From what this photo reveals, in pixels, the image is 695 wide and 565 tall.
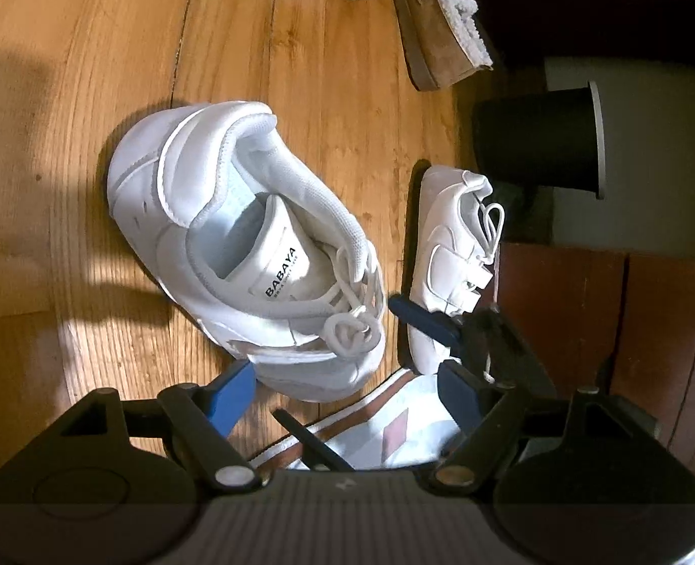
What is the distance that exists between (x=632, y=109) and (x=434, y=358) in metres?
0.933

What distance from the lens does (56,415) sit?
0.453 feet

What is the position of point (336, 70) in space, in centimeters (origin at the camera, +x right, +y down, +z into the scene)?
(-1.0, -19.2, 30.3)

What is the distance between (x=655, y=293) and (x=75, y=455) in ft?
1.927

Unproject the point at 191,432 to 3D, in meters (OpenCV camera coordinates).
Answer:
(-0.034, 0.033, 0.073)

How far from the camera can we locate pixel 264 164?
17.4 cm

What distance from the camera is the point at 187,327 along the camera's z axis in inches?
8.27

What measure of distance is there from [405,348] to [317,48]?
1.167 ft

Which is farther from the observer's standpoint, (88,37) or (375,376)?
(375,376)

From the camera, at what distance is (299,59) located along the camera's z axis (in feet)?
0.857

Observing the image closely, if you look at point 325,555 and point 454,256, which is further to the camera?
point 454,256

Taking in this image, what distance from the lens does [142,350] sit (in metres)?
0.185

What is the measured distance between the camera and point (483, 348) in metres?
0.220

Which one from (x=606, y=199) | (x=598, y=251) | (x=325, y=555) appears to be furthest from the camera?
(x=606, y=199)

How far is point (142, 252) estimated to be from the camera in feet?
0.499

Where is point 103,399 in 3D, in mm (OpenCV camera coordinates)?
(-63, 30, 79)

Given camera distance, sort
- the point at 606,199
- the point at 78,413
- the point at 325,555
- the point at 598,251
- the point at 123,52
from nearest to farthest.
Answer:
the point at 325,555
the point at 78,413
the point at 123,52
the point at 598,251
the point at 606,199

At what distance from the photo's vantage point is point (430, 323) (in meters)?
0.239

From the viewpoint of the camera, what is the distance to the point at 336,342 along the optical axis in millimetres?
180

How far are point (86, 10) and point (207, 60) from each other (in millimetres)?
89

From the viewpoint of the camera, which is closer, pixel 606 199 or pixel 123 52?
pixel 123 52

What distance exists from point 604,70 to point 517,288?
0.805 meters

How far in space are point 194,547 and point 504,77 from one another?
44.17 inches
